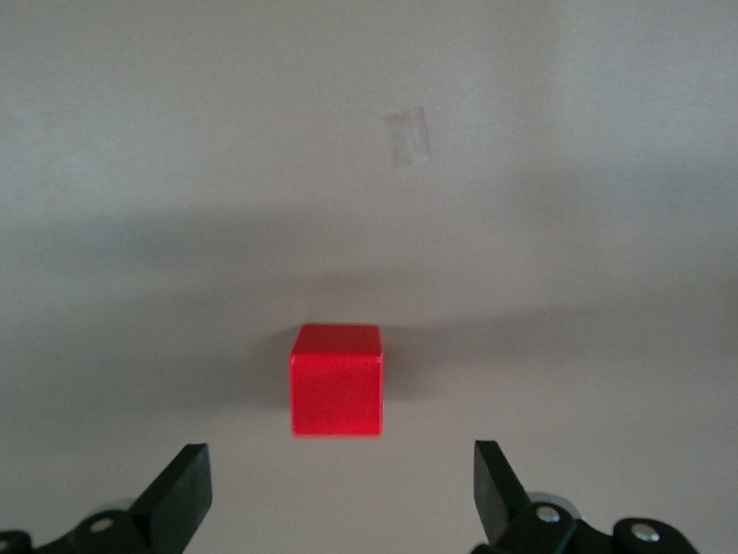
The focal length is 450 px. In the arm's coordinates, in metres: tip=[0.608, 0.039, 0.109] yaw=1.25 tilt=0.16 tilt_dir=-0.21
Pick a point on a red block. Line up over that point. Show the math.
Red block: at (337, 360)
Going straight down, the gripper lands at: (350, 365)
Offset right in the picture ≈ -0.007 m
Offset up in the picture ≈ 0.003 m
Picture right, in the arm's axes = (cos(yaw), sin(yaw)) = (cos(1.25), sin(1.25)) = (0.315, 0.949)
Picture up, in the arm's axes = (-sin(yaw), cos(yaw)) = (-0.949, 0.315)
Move = offset right * picture right + offset up * picture up = -0.007 * (0.315, 0.949) + 0.003 * (-0.949, 0.315) = (-0.005, -0.006) m
New position = tip + move = (0.608, 0.039) + (-0.005, -0.006) = (0.603, 0.033) m
Length of the move = sqrt((-0.005)^2 + (-0.006)^2) = 0.008 m
Lined up to begin with (within 0.02 m)? 0.008 < 0.02, so yes
